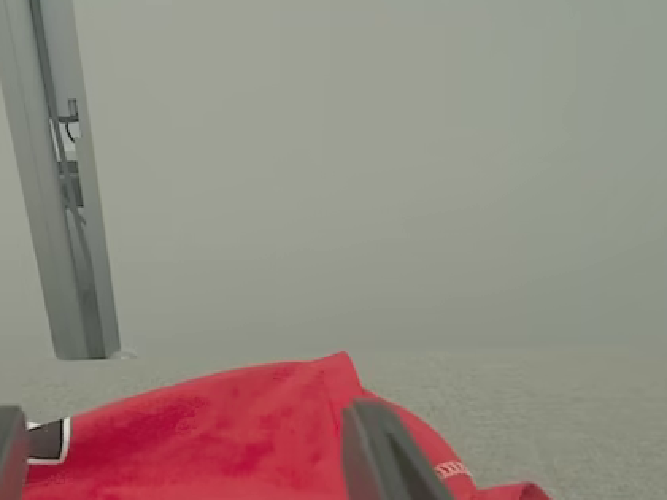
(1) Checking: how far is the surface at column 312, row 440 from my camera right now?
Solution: 33.8 centimetres
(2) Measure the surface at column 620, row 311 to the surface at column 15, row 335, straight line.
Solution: 59.2 centimetres
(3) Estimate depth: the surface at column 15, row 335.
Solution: 77.3 centimetres
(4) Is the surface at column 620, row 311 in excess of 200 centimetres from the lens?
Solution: no
